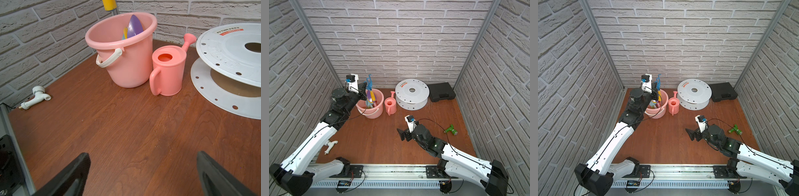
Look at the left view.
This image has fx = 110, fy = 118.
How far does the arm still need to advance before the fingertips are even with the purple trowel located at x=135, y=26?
The purple trowel located at x=135, y=26: 0.35 m.
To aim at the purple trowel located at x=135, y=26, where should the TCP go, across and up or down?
I'd say 0.03 m to the left and 0.11 m up.
